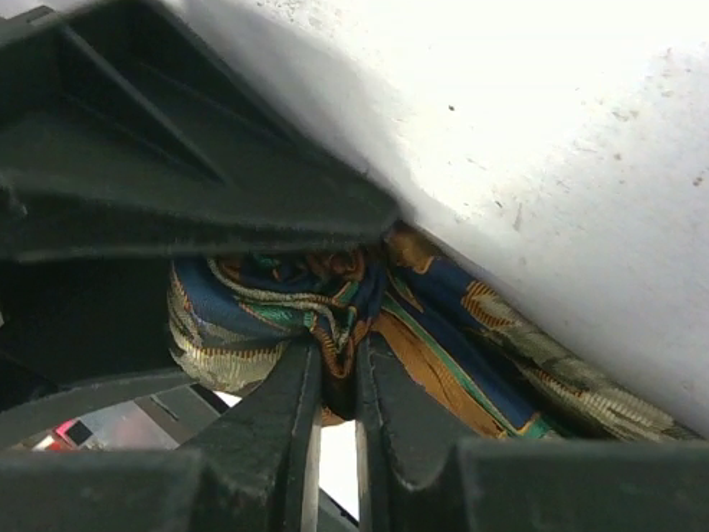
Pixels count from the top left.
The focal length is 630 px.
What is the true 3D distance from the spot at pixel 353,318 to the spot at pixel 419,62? Roughly 0.057 m.
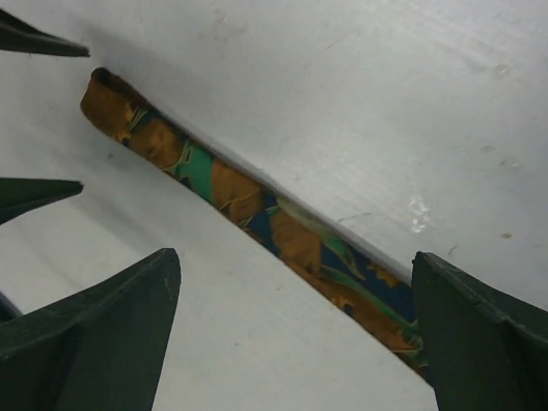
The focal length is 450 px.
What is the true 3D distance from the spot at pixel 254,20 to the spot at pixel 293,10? Roughly 0.026 m.
